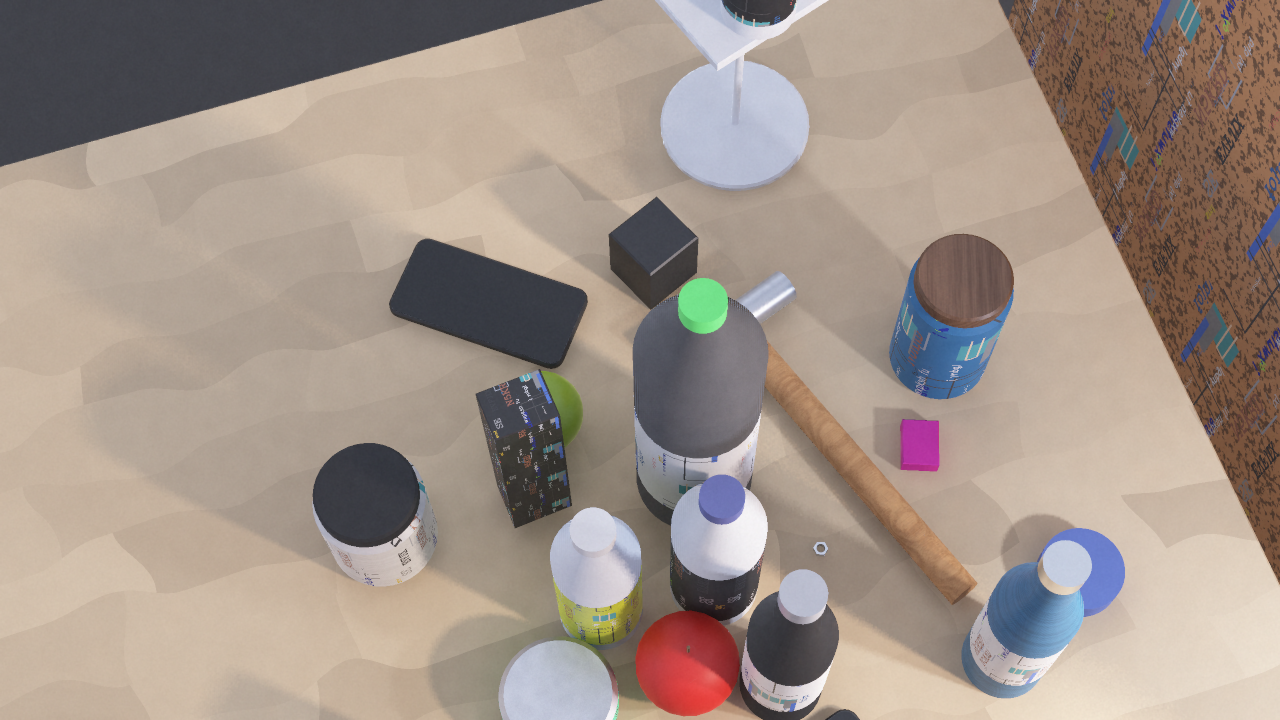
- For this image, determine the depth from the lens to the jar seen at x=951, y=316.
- Roughly 129 centimeters.
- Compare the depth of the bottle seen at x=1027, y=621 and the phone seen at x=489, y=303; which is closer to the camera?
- The bottle, by the look of it.
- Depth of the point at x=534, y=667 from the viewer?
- Depth: 130 centimeters.
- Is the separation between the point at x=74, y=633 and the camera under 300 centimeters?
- yes
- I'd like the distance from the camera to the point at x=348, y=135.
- That's 152 centimeters.
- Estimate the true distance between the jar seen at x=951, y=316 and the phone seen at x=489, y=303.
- About 37 centimeters apart.
